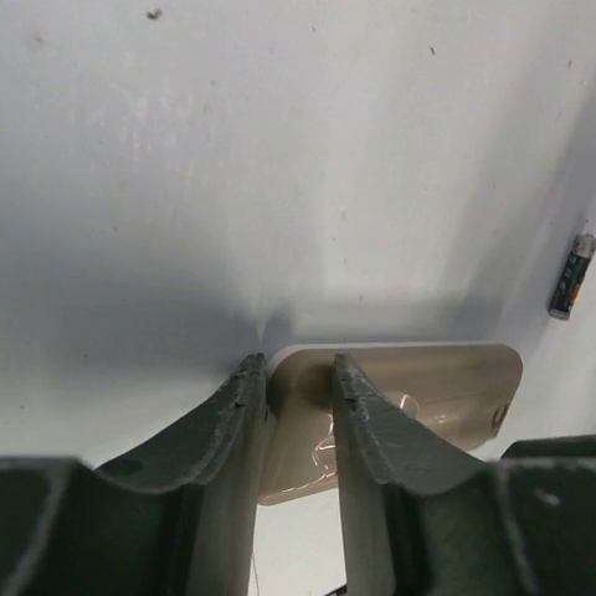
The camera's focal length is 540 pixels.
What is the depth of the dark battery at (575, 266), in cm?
25.2
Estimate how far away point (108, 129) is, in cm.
10.2
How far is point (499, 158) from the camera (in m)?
0.188
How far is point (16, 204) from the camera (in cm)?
9.7
